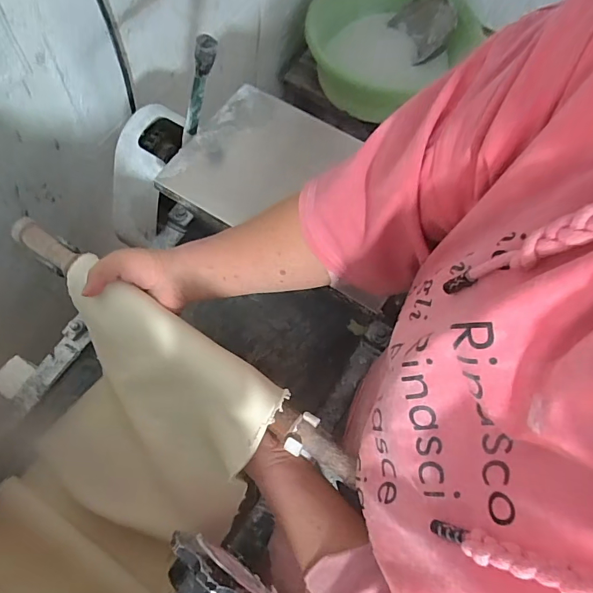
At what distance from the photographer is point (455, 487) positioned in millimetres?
225

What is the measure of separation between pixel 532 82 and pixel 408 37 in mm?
1402

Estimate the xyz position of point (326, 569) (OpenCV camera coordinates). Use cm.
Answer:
(2.4, 22.9, 32.9)

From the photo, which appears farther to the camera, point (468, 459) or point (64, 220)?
point (64, 220)

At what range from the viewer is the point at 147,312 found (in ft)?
1.40

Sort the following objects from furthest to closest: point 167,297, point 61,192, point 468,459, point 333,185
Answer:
point 61,192 > point 167,297 > point 333,185 > point 468,459

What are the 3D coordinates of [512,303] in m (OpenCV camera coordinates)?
(0.093, 0.006, 0.201)

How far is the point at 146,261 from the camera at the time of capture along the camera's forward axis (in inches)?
17.17

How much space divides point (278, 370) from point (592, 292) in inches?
19.48

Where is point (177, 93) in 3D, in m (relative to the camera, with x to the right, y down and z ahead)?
(-0.270, -0.434, 0.976)

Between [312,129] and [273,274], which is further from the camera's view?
[312,129]

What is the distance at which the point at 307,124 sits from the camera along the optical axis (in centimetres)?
59.6

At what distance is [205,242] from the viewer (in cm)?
43.5

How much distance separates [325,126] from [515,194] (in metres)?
0.40

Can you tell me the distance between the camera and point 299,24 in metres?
1.35

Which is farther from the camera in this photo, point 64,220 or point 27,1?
point 64,220

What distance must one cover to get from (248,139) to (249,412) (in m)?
0.36

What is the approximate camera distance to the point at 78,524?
0.49 metres

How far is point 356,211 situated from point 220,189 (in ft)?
0.78

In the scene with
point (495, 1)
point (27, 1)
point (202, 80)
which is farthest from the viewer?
point (495, 1)

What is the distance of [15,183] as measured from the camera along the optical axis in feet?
2.32

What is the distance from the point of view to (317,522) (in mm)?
353
